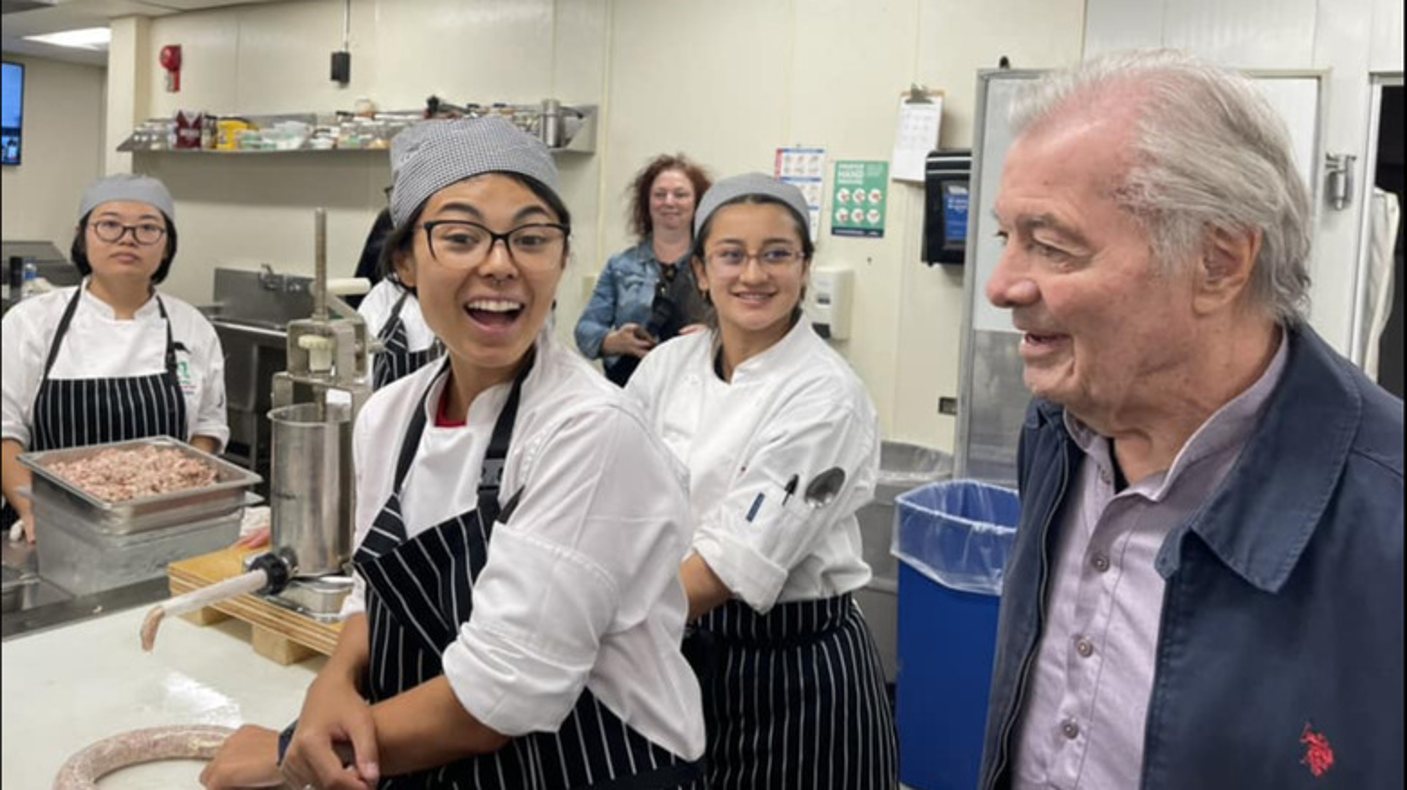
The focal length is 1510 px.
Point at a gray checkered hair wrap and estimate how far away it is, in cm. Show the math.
Pixel: (460, 159)
Endpoints: (392, 170), (543, 145)
Size in the image = √((543 − 392)² + (170 − 145)²) = 153 px
Physical size ≈ 18.6 cm
Depth = focal length × physical size / size in the image = 1510 × 18.6 / 153 = 183.6 cm
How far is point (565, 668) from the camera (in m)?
1.69
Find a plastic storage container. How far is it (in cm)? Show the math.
Pixel: (119, 552)
Endpoints: (40, 554), (239, 536)
Size in the image = √((239 − 40)² + (554 − 536)²) = 200 px
Physical size ≈ 33.5 cm
Depth = focal length × physical size / size in the image = 1510 × 33.5 / 200 = 252.9 cm
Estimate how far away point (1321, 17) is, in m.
3.64
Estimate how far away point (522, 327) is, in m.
1.83
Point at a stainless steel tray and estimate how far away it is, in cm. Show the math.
Pixel: (143, 505)
Endpoints: (33, 487), (244, 495)
Size in the image = √((244 − 33)² + (495 − 487)²) = 211 px
Physical size ≈ 35.5 cm
Depth = focal length × physical size / size in the image = 1510 × 35.5 / 211 = 254.1 cm
